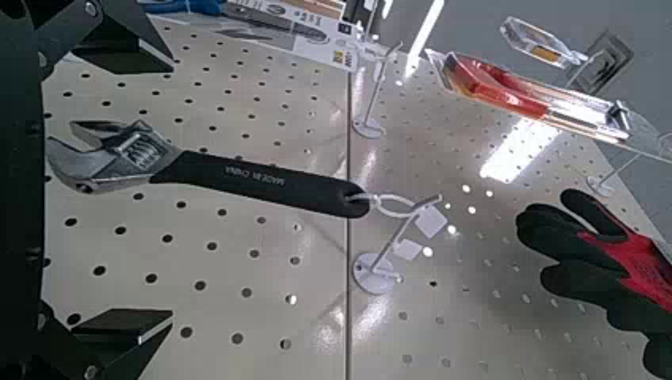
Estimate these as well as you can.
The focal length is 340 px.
Operator: I'm trying to tell which is farther from the camera, the wrench at pixel <238, 170> or point <496, 274>.
Robot: point <496, 274>
Operator: closest to cam between point <206, 325> and point <164, 219>?
Robot: point <206, 325>
Operator: Point <156, 244> — depth (cm)? Round it. Write numbers in words.
Robot: twenty-two centimetres
Operator: Given point <195, 214> and point <477, 238>, return the one closer to the camera.
Robot: point <195, 214>
